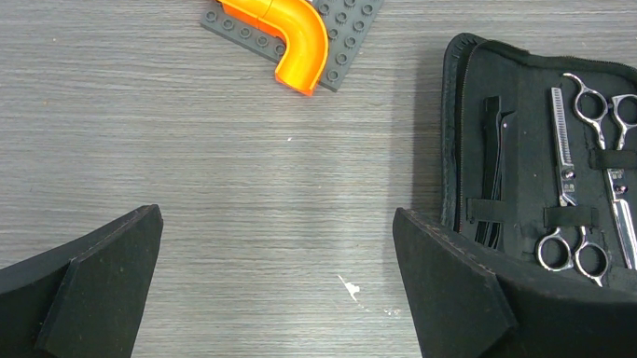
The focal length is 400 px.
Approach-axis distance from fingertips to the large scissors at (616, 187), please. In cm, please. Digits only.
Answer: 10.3
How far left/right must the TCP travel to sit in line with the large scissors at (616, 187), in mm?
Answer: right: 262
